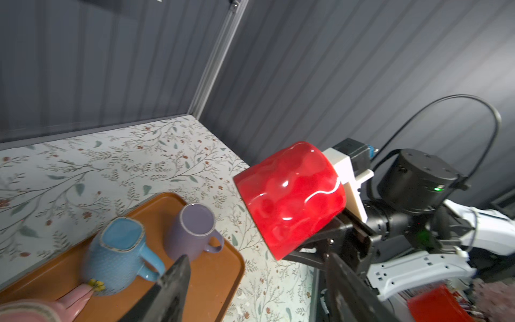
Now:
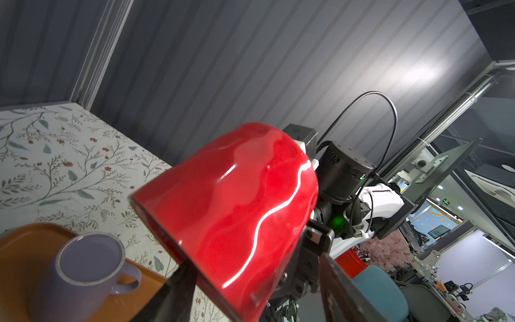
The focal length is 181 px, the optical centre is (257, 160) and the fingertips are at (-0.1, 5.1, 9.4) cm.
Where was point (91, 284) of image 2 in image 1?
[196, 235]
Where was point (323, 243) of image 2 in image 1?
[365, 243]
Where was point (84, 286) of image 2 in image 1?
[193, 235]
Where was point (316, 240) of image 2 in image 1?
[361, 240]
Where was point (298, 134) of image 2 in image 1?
[348, 148]
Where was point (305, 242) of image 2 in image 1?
[351, 239]
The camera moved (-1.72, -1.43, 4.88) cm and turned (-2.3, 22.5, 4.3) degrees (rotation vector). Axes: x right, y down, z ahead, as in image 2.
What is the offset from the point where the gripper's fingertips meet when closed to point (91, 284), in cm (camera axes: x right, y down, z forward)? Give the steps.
Same point in image 1: (196, 235)
Lens distortion: small
With the camera's turn undone = (196, 235) rotated by (2.3, -22.5, -4.3) degrees = (109, 252)
Disparity in y = 252 - 284 = -32 px
Pixels from centre = 252 - 160 = 92 px
Depth = (focal length * move down - pixels from centre * move ahead) / disparity = (181 * (-1.43) - 92 * 4.88) / (-32) = (-258.83 - 448.96) / (-32) = -707.79 / (-32) = 22.1 cm
Right of the camera: about -20.5 cm
Down from the camera: about 14.1 cm
From the fingertips = (right, down, depth) - fingertips = (-20.5, 14.1, 22.1) - (-0.1, 5.1, 9.4) = (-20.4, 9.0, 12.7) cm
Between the fingers? no
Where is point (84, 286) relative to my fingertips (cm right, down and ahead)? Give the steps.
Same point in image 1: (193, 235)
Lens distortion: small
With the camera's turn undone = (193, 235) rotated by (2.3, -22.5, -4.3) degrees = (105, 253)
Disparity in y = 253 - 286 = -33 px
Pixels from centre = 253 - 160 = 93 px
Depth = (focal length * move down - pixels from centre * move ahead) / disparity = (181 * (-1.43) - 93 * 4.88) / (-33) = (-258.83 - 453.84) / (-33) = -712.67 / (-33) = 21.6 cm
Right of the camera: about -20.8 cm
Down from the camera: about 14.1 cm
From the fingertips = (right, down, depth) - fingertips = (-20.8, 14.1, 21.6) - (-0.1, 5.1, 9.4) = (-20.7, 9.0, 12.2) cm
Between the fingers? no
